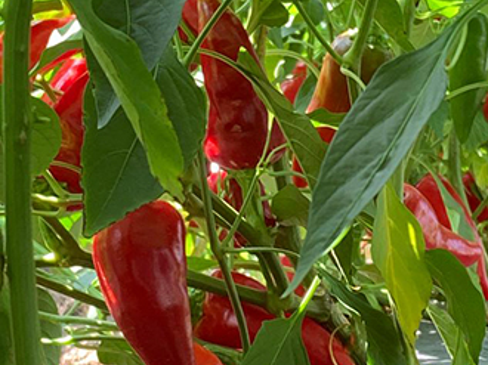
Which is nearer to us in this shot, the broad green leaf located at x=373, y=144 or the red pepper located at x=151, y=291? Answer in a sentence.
The broad green leaf is in front.
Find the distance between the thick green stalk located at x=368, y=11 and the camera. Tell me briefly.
Roughly 34.6 inches.
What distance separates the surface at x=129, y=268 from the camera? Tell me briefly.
About 33.0 inches.
